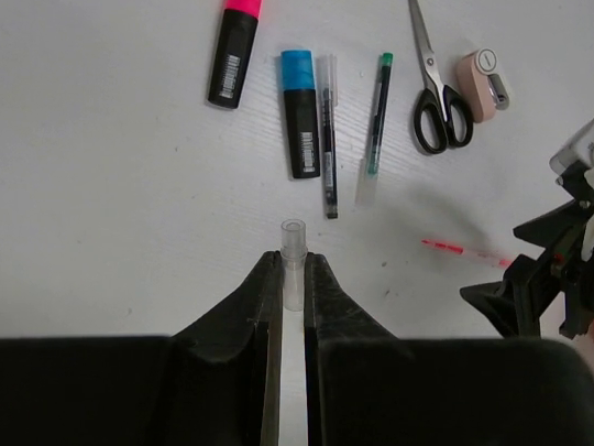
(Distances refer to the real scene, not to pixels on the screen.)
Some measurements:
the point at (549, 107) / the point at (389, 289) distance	27 cm.
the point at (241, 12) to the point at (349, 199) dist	18 cm.
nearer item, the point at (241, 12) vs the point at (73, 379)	The point at (73, 379).
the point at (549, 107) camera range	45 cm.
